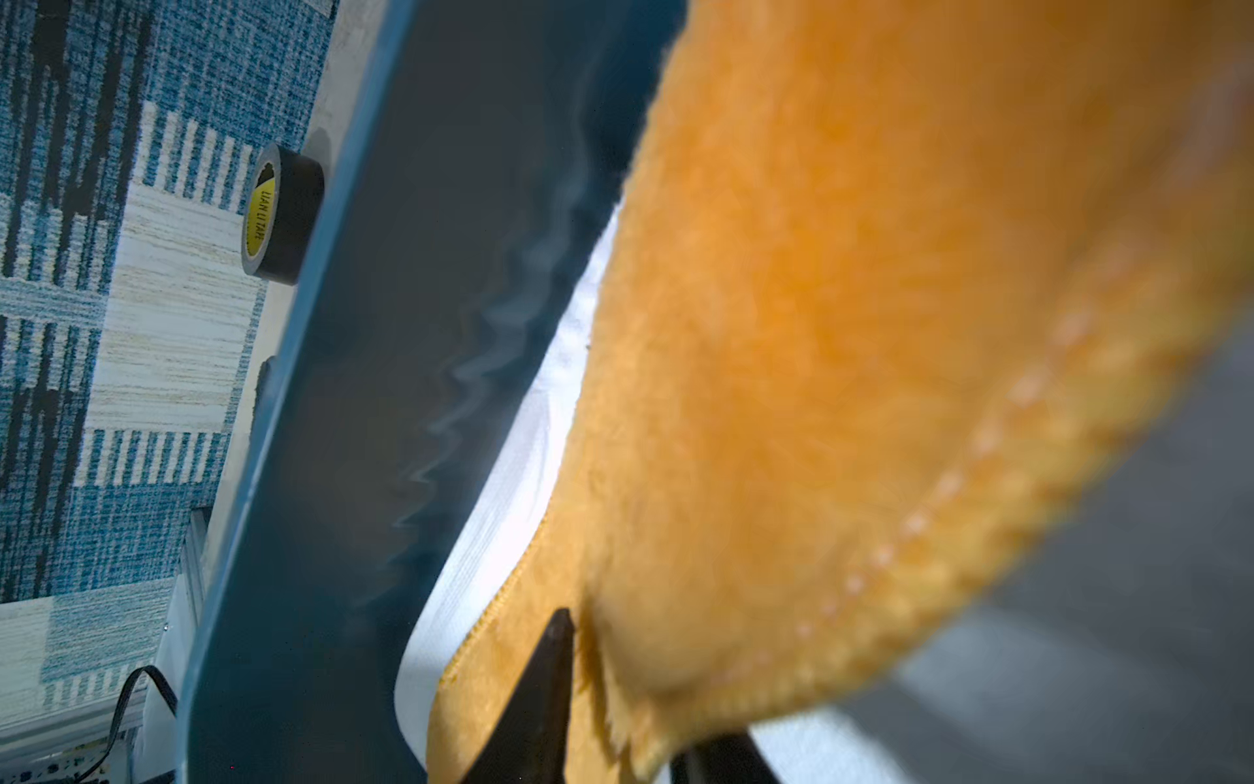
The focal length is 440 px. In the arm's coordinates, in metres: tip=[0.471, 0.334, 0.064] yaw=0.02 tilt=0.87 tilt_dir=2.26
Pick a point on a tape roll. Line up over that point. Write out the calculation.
Tape roll: pixel (285, 181)
Going straight down, the gripper lands at: (622, 639)
Error right in the image ≈ -0.340 m
Error up in the image ≈ 0.243 m
Image right, in the arm's axes = (cos(yaw), sin(yaw)) = (cos(0.02), sin(0.02)) = (1.000, 0.020)
Image up, in the arm's axes = (-sin(yaw), cos(yaw)) = (-0.020, 1.000)
Move = error right * image right + error up * image up = -0.340 * (1.000, 0.020) + 0.243 * (-0.020, 1.000) = (-0.345, 0.236) m
New position = tip + move = (0.471, 0.334) + (-0.345, 0.236) = (0.126, 0.570) m
Length of the move = sqrt((-0.345)^2 + 0.236^2) = 0.418 m
Lined up before moving (within 0.02 m)? 0.418 >= 0.02, so no
